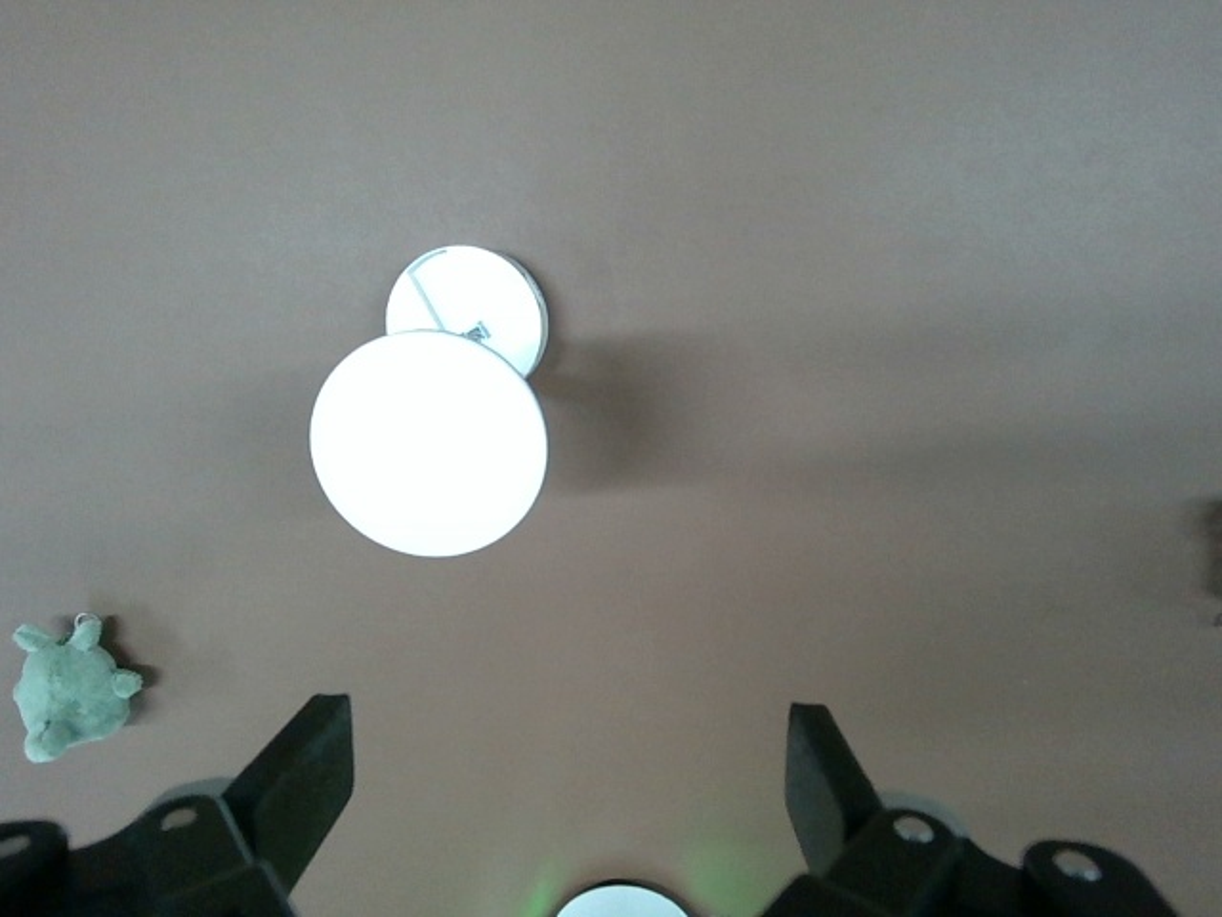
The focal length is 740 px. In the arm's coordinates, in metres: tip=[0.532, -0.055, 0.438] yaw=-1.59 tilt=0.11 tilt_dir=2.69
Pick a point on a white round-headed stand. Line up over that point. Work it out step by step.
White round-headed stand: pixel (430, 442)
Going straight down, the gripper lands at: (629, 440)
Offset right in the image ≈ -0.093 m
Offset up in the image ≈ 0.036 m
Image right, in the arm's axes = (cos(yaw), sin(yaw)) = (cos(-1.59), sin(-1.59)) = (-0.019, -1.000)
Image up, in the arm's axes = (-sin(yaw), cos(yaw)) = (1.000, -0.019)
Move = offset right × image right + offset up × image up = -0.093 × (-0.019, -1.000) + 0.036 × (1.000, -0.019) = (0.038, 0.092) m
New position = tip + move = (0.532, -0.055) + (0.038, 0.092) = (0.570, 0.037) m
Distance to move = √(0.038² + 0.092²) = 0.100 m
Already lined up (within 0.02 m)? 0.100 ≥ 0.02, so no
